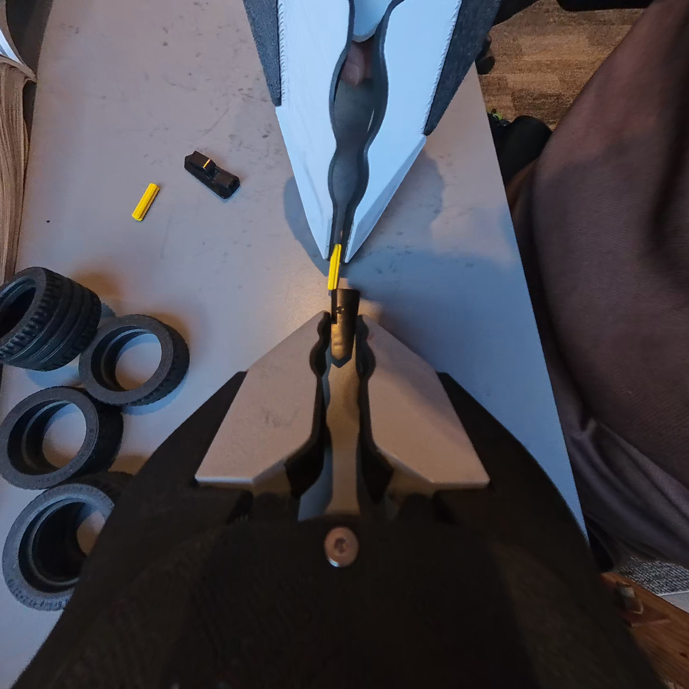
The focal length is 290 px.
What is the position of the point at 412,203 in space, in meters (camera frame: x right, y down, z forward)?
(0.041, -0.085, 0.174)

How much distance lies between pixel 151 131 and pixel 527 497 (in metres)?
0.26

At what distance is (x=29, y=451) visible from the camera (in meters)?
0.13

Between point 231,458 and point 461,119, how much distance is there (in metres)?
0.24

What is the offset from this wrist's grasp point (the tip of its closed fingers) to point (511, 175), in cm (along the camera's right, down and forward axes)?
(15.4, -14.1, 11.4)

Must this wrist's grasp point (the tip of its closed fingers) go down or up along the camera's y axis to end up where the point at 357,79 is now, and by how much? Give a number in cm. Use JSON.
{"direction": "up", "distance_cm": 12.1}

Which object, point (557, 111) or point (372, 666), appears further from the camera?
point (557, 111)

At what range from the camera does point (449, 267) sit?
0.541 ft

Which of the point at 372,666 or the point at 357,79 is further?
the point at 357,79

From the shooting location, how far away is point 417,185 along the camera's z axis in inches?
6.97

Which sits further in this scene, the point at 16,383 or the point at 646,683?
the point at 16,383

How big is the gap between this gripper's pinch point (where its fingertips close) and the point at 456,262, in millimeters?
73

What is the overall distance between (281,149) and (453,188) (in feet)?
0.36

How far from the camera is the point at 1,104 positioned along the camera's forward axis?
16.0cm

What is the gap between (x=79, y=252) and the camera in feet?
0.52

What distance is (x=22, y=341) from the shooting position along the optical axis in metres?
0.11

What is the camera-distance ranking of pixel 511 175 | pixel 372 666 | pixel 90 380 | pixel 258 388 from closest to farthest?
pixel 372 666
pixel 258 388
pixel 90 380
pixel 511 175

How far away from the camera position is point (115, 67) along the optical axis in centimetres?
19.0

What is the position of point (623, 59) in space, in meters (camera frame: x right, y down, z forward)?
(0.161, -0.165, 0.167)

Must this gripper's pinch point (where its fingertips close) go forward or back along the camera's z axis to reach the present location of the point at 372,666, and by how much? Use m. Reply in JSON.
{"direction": "back", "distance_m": 0.114}

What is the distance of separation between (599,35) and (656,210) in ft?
5.95

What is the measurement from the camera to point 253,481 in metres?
0.06

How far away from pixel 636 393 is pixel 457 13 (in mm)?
166

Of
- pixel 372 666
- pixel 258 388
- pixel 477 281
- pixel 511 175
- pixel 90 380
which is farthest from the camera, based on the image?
pixel 511 175

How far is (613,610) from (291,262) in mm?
163

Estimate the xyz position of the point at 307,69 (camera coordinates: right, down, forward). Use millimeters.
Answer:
(-14, -102, 107)

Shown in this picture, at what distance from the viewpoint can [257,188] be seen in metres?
0.17
